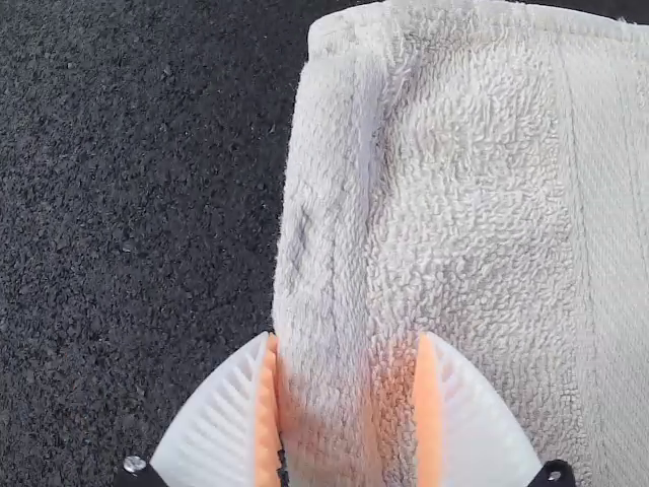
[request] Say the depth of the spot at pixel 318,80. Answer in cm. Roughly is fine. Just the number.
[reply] 13
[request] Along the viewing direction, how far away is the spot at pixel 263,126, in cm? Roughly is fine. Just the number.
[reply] 12
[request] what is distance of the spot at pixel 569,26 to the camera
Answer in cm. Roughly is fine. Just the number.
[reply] 13
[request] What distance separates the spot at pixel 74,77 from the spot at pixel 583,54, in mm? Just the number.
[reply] 141
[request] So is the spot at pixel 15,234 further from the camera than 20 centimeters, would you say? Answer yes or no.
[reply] No.
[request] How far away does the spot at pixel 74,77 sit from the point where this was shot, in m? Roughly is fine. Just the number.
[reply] 0.13
